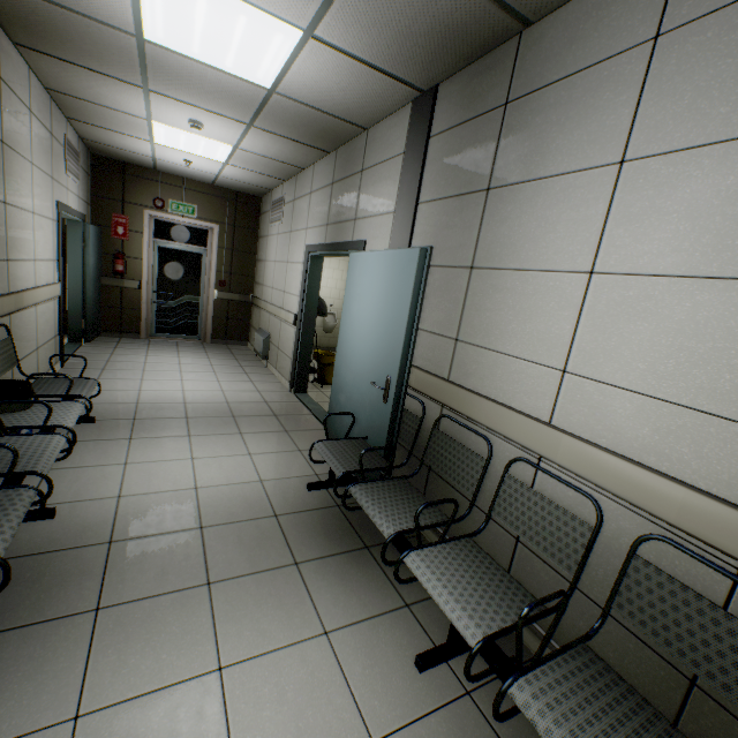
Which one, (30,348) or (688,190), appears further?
(30,348)

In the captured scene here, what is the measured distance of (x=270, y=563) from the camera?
2.26 meters

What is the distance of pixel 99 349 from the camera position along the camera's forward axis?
6.33 m

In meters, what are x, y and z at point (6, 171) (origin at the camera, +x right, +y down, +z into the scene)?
(-3.15, -1.72, 3.20)

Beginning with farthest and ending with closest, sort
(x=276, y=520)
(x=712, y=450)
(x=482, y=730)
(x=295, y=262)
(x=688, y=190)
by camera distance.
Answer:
(x=295, y=262) → (x=276, y=520) → (x=482, y=730) → (x=688, y=190) → (x=712, y=450)

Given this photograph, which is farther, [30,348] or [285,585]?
[30,348]

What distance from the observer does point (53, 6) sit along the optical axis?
2.59 meters

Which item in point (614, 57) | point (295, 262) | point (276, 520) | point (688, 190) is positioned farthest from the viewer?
point (295, 262)

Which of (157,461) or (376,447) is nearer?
(376,447)

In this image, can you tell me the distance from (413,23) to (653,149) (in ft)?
5.30

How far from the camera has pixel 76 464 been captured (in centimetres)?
295

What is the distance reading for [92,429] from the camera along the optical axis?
11.6 ft

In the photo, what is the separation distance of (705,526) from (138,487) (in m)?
3.30

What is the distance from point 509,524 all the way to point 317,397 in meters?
4.00

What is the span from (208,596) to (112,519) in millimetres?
963

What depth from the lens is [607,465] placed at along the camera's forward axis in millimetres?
1625

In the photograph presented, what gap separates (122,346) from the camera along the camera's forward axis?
22.3ft

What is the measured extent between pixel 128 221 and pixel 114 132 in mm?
2228

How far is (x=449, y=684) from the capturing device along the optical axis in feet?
5.61

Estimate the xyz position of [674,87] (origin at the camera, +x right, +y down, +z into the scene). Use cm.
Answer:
(124, -114, 150)

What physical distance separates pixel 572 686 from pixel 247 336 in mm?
8376

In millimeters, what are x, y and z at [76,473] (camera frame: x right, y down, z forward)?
(-2245, 801, 2834)

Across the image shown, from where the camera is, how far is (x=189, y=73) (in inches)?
127
